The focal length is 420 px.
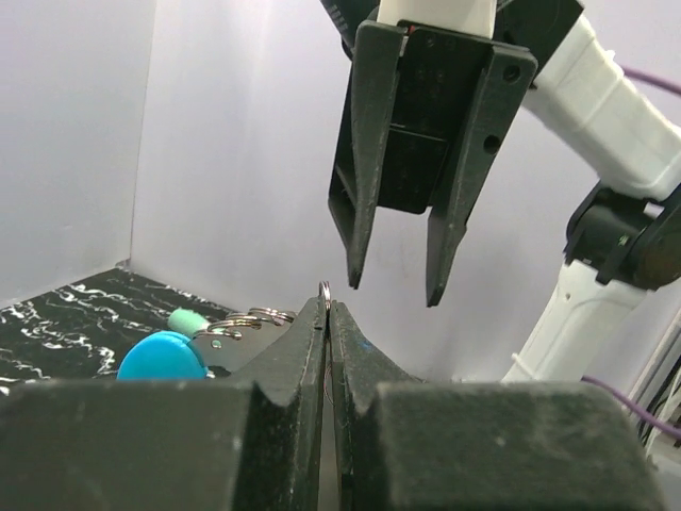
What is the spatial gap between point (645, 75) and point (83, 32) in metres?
0.86

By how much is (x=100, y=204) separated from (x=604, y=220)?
839mm

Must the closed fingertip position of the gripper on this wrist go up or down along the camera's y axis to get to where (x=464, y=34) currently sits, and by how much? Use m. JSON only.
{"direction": "up", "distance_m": 0.124}

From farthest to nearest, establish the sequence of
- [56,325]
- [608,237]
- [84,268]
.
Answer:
[84,268]
[56,325]
[608,237]

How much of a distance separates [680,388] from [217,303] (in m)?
0.85

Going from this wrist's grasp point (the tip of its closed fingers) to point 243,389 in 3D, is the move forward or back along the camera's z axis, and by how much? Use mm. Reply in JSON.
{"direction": "back", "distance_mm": 116}

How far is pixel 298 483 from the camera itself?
0.06 m

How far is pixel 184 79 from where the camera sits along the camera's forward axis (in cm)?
79.1

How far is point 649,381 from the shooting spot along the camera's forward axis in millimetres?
680

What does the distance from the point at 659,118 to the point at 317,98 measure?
0.51 meters

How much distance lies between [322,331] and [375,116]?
12.7cm

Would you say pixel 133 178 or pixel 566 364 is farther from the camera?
pixel 133 178

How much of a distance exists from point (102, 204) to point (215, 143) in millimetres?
259

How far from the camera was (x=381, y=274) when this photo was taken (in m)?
0.78

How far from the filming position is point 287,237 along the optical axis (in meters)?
0.81

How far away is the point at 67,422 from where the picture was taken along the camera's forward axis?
3.1 cm

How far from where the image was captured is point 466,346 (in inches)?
30.60

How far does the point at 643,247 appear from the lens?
358 millimetres

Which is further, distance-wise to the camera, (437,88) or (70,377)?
(70,377)

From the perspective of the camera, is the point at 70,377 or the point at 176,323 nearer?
the point at 70,377

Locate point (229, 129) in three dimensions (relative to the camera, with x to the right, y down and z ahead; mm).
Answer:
(-197, -246, 790)

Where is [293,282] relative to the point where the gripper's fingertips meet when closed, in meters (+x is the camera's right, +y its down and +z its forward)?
(-0.077, 0.029, 0.689)

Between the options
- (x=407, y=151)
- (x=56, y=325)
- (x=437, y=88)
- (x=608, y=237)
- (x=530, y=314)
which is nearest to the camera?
(x=437, y=88)

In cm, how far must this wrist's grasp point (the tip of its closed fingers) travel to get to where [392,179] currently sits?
11.9

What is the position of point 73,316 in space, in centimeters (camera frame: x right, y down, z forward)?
(-43.8, 9.8, 69.8)

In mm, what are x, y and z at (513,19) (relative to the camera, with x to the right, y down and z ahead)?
(114, -151, 260)

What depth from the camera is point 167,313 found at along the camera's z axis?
2.556 feet
